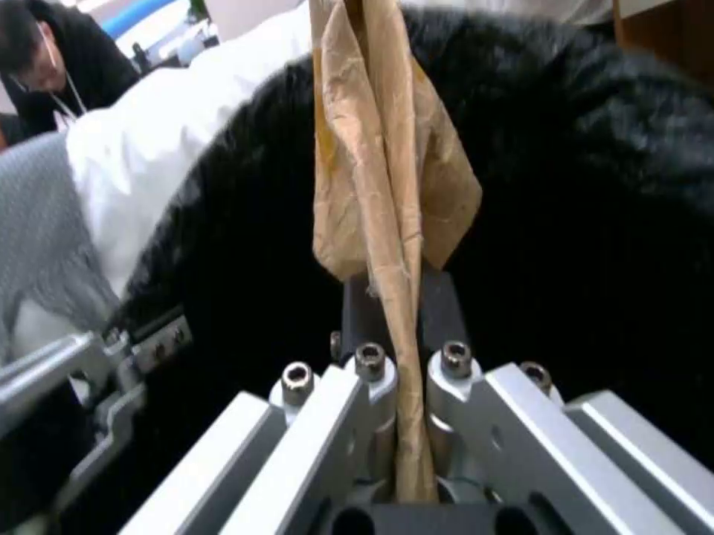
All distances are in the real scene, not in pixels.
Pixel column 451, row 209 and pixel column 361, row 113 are 47 millimeters apart.
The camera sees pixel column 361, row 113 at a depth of 117 millimeters.
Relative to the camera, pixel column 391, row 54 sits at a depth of 122 millimeters.
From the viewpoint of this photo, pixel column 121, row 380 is 175 millimeters away.
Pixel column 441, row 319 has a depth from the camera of 106 millimeters.
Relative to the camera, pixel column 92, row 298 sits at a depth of 411 millimeters.
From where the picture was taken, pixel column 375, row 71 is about 125 millimeters away.
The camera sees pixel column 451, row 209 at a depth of 140 millimeters.
